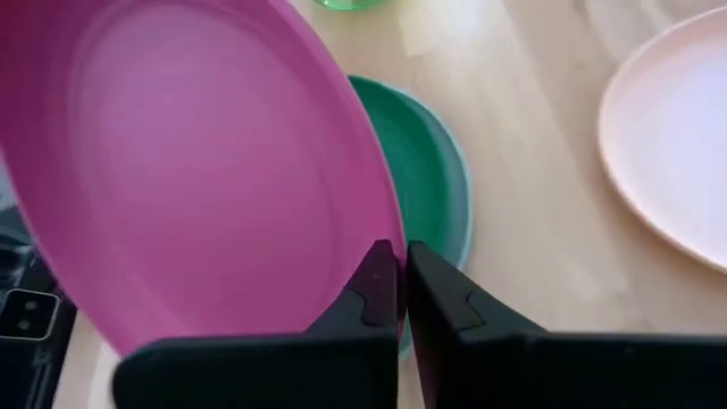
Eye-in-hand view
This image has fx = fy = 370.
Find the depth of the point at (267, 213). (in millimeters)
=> It's roughly 144 mm from the lens.
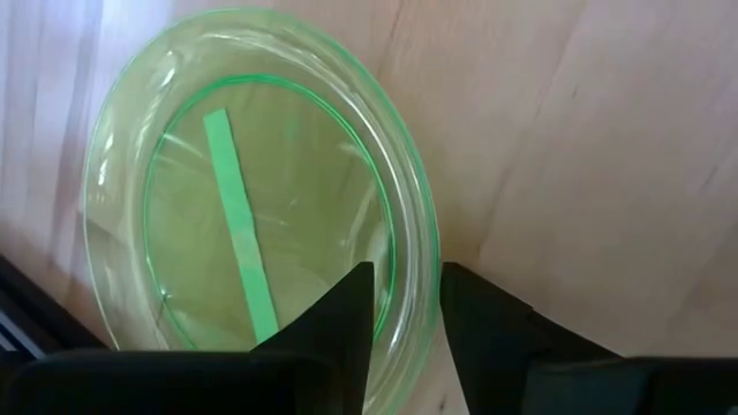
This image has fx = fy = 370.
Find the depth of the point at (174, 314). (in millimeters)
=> It's roughly 165 mm from the lens.
